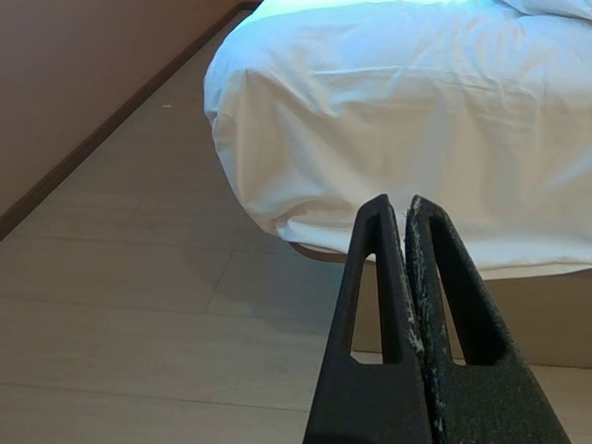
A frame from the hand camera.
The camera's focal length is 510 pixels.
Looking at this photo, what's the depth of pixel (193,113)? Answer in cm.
180.5 cm
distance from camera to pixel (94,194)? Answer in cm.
145.1 cm
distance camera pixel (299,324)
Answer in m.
1.003 m
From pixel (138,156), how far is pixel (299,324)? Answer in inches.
33.7 in
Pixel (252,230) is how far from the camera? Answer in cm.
125.9 cm
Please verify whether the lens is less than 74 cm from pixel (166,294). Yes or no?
no
